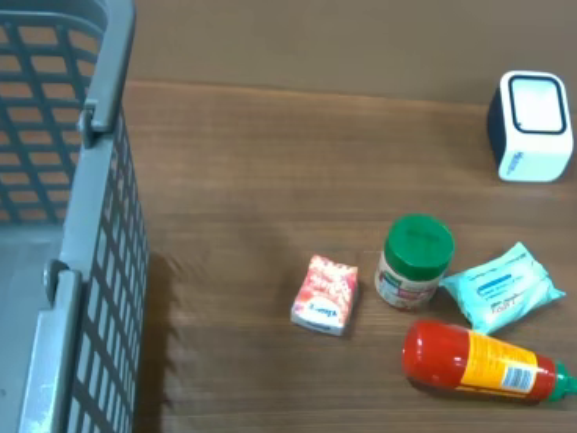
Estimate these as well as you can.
Determine whether the pale green packet near x=504, y=287 is wider than 100 millimetres. Write 1 for yes and 0 for no.
0
How far does the pale green packet near x=504, y=287 lie from the point of view of this shot? Answer in a sentence.
Looking through the camera, the pale green packet near x=504, y=287 is about 540 millimetres away.
